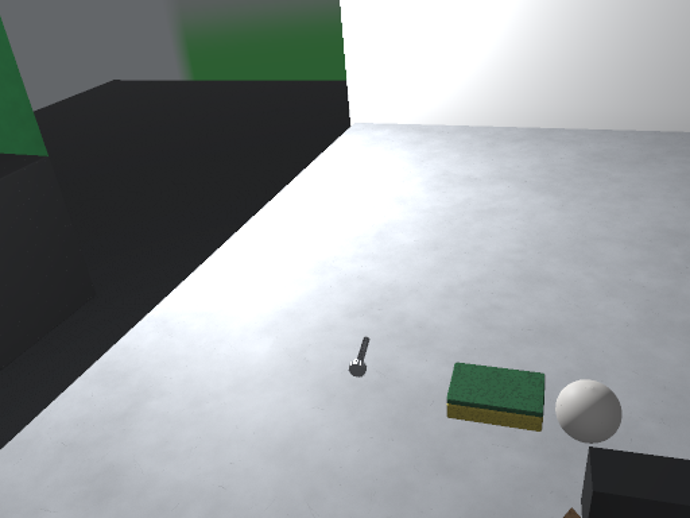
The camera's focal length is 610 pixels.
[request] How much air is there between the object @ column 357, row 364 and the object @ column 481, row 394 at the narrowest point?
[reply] 9.4 centimeters
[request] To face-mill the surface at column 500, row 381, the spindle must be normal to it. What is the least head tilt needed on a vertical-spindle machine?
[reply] 0°
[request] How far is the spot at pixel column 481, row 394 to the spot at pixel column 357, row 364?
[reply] 13.8 centimeters
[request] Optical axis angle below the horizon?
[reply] 30°
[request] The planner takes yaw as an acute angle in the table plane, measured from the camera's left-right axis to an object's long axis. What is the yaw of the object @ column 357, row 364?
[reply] 78°
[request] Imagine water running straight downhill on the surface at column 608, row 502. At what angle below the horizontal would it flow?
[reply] 90°
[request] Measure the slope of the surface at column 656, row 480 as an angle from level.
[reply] 0°
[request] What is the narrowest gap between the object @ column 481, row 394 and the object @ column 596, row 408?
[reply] 1.0 centimeters
